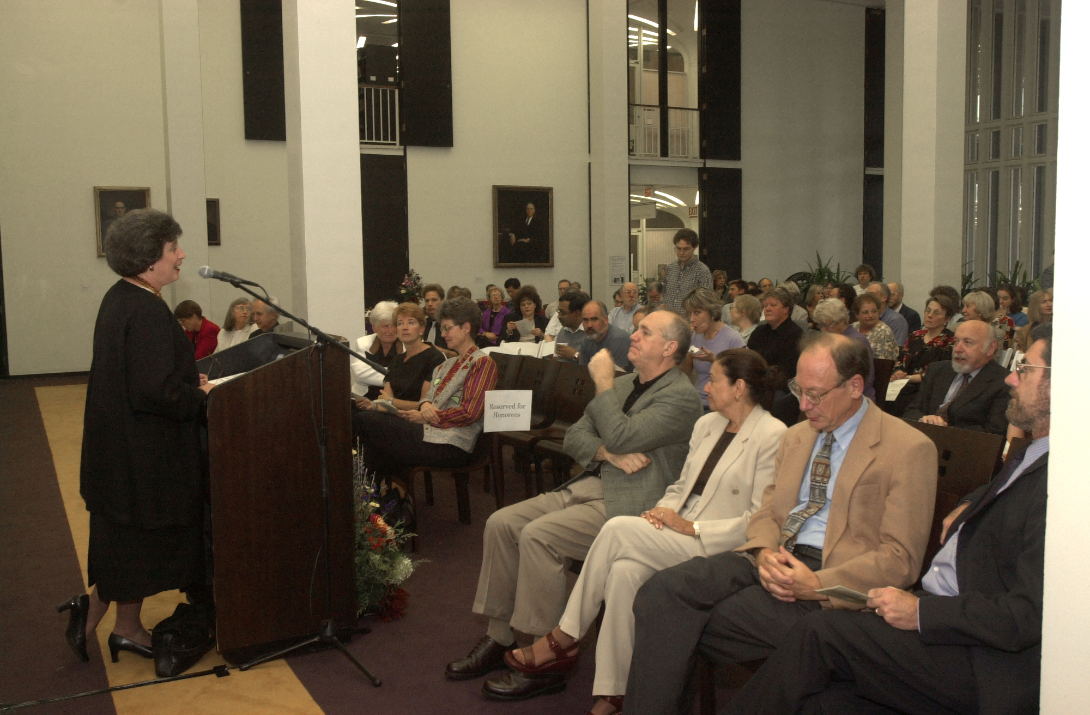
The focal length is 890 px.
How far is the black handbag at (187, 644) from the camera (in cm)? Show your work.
Opposite edges: (181, 603), (181, 673)
Actual size across the view ≈ 26.3 cm
Size in pixels = 673 - 603 = 70 px
Depth = focal length * actual size / size in pixels = 890 * 26.3 / 70 = 334.4 cm
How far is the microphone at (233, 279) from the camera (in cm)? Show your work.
Opposite edges: (201, 266), (261, 287)
Actual size across the view ≈ 19.8 cm
Size in pixels = sqrt((261 - 201)^2 + (287 - 266)^2) = 64 px
Depth = focal length * actual size / size in pixels = 890 * 19.8 / 64 = 275.3 cm
